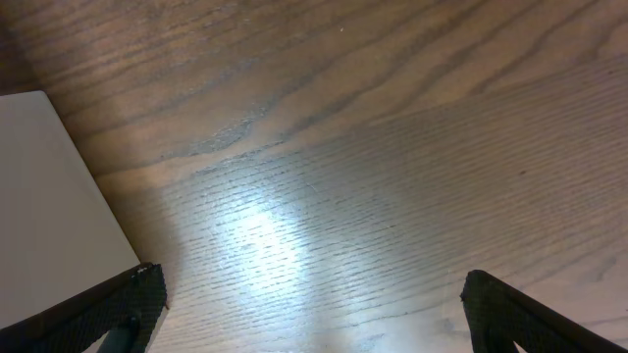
Ranking the spot at pixel (236, 247) and the spot at pixel (45, 195) by distance from the camera, which comes out farther?
the spot at pixel (236, 247)
distance camera the spot at pixel (549, 217)
Roughly is fine.
23 cm
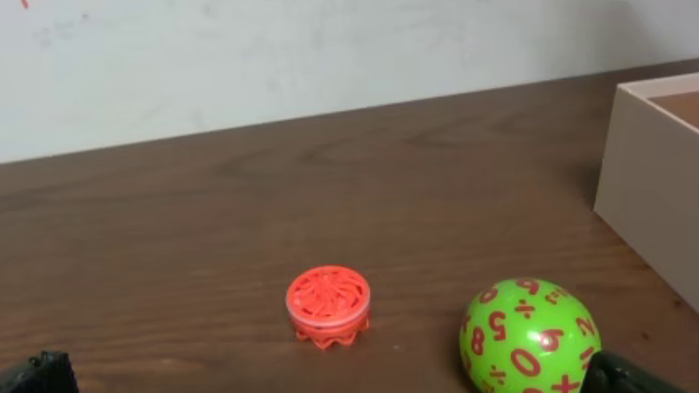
Ranking the spot at pixel (532, 67) and the spot at pixel (378, 390) by distance from the camera, which comes out farther?
the spot at pixel (532, 67)
distance camera the spot at pixel (269, 10)
Roughly is fine.
54 cm
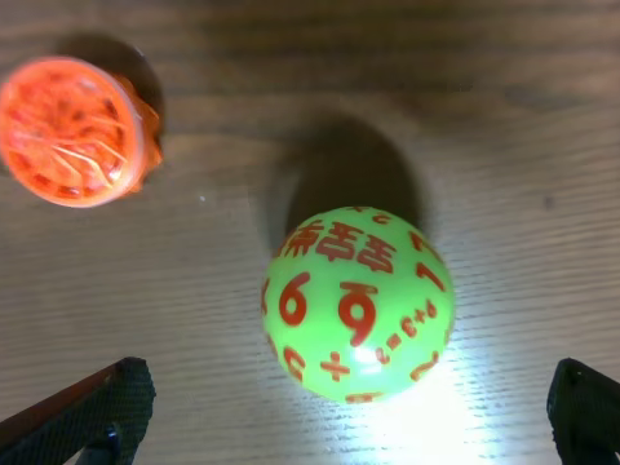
distance camera the spot at pixel (495, 284)
Roughly is fine.
17 cm
